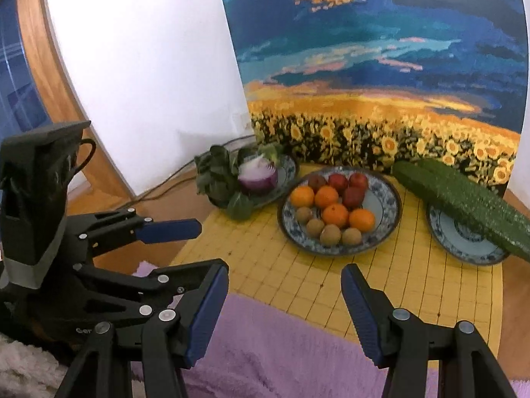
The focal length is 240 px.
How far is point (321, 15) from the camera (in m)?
0.259
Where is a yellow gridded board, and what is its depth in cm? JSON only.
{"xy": [420, 278], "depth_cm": 23.3}
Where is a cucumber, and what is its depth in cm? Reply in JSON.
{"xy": [456, 200], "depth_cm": 23.6}
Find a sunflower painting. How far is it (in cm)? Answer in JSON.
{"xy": [371, 58], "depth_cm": 27.0}
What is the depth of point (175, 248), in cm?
36.7
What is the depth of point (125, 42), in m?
0.319
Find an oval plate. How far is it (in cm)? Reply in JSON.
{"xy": [381, 198], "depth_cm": 32.6}
